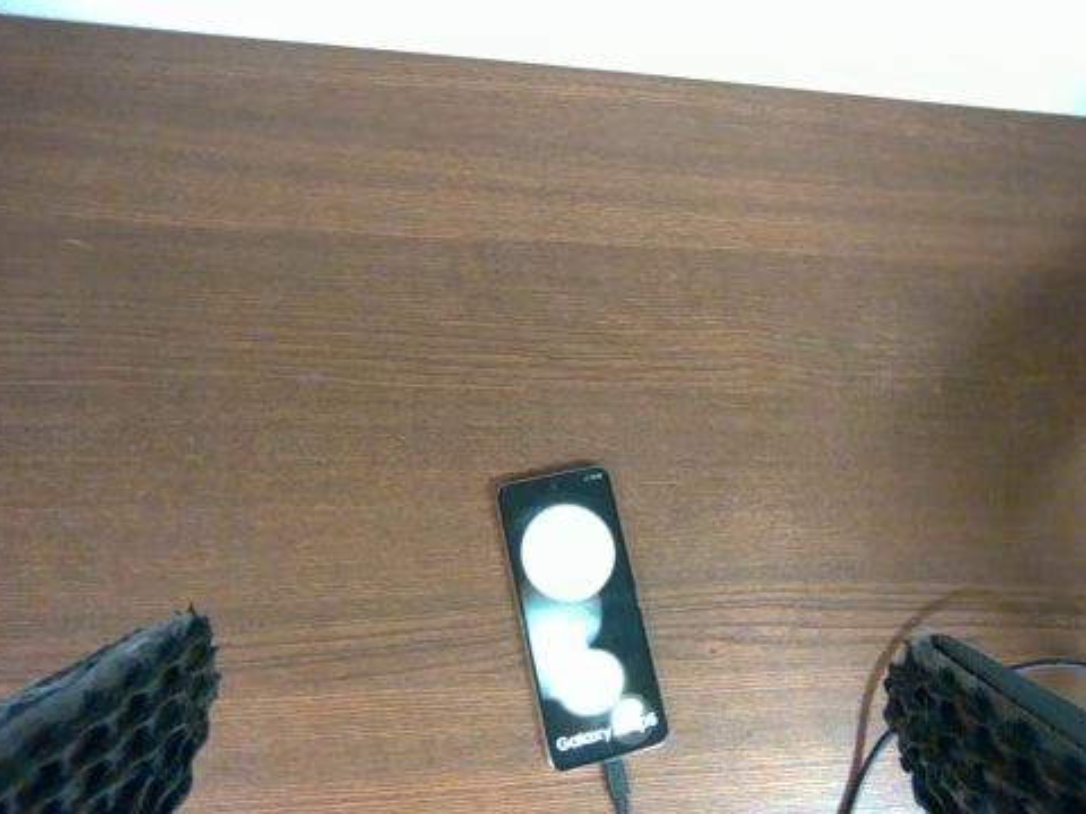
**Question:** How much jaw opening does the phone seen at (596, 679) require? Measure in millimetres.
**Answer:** About 70 mm

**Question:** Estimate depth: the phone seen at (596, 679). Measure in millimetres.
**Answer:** About 425 mm

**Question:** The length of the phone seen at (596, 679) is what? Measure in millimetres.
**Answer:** About 165 mm

